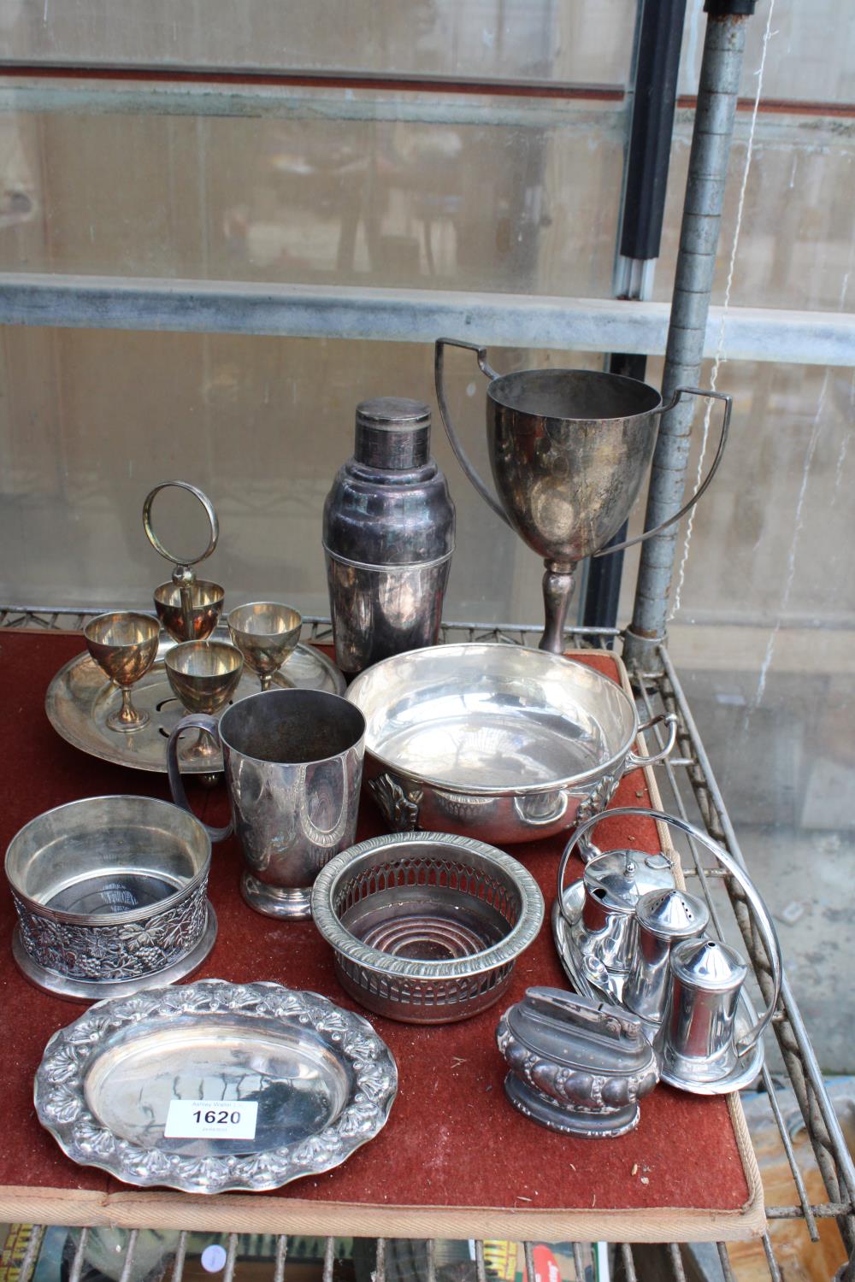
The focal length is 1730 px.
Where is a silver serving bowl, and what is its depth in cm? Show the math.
Pixel: (493, 740)
Edge pixels: (366, 735), (668, 748)
Size in the image = √((668 − 366)² + (748 − 735)²) = 302 px
True size ≈ 20.8 cm
Depth = focal length × true size / size in the image = 1730 × 20.8 / 302 = 119.2 cm
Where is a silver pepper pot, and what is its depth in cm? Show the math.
Pixel: (704, 1010)
Edge pixels: (701, 1081), (706, 938)
Size in the image = √((706 − 701)² + (1081 − 938)²) = 143 px
True size ≈ 7.9 cm
Depth = focal length × true size / size in the image = 1730 × 7.9 / 143 = 95.6 cm
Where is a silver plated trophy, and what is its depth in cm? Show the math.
Pixel: (568, 461)
Edge pixels: (550, 369), (560, 651)
Size in the image = √((560 − 550)² + (651 − 369)²) = 282 px
True size ≈ 19.5 cm
Depth = focal length × true size / size in the image = 1730 × 19.5 / 282 = 119.6 cm
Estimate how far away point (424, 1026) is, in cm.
99.1
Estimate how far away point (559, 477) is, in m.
1.175
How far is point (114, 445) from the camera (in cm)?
163.5
